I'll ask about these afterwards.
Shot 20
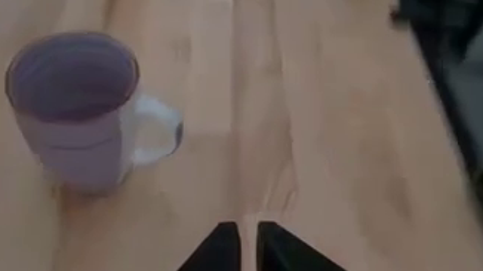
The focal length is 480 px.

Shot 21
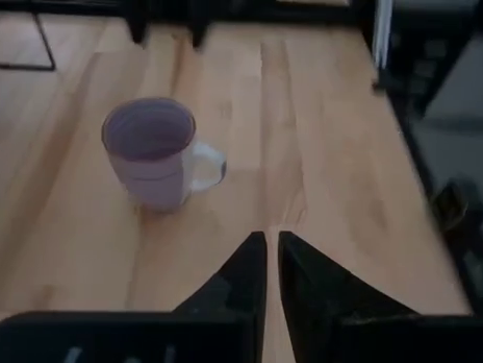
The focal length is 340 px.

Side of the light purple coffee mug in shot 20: left.
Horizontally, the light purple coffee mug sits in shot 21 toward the left.
